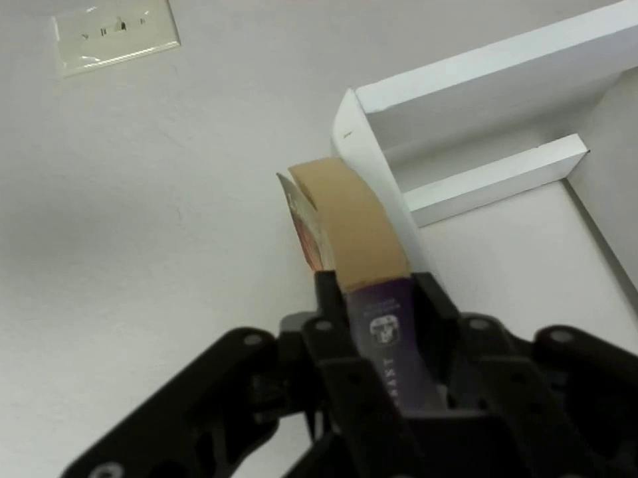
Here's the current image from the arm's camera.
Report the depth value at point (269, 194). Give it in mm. ~458 millimeters
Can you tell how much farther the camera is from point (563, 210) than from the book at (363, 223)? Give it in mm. ~276 millimeters
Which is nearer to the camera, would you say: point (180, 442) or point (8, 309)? point (180, 442)
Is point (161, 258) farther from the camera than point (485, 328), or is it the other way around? point (161, 258)
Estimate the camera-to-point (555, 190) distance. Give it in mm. ~456 millimeters
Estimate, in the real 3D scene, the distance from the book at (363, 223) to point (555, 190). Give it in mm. ~345 millimeters
